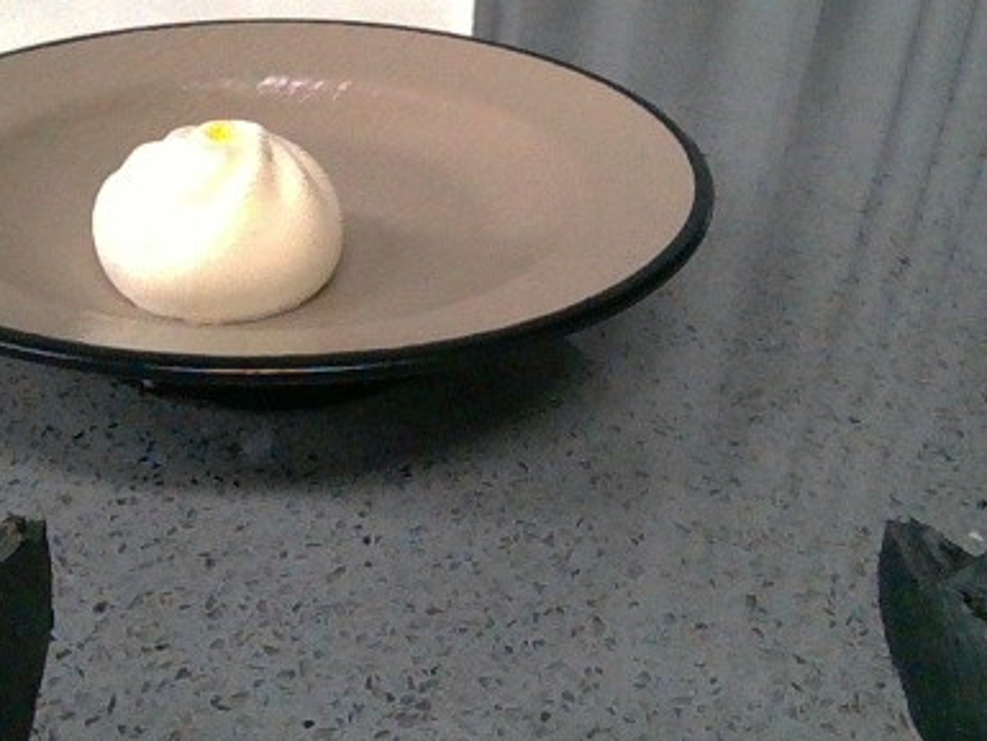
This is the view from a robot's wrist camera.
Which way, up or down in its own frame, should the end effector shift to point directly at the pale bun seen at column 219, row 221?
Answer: Down.
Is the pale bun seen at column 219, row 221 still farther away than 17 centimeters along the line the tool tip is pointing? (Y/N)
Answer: N.
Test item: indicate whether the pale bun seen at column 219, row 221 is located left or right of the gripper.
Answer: Left.
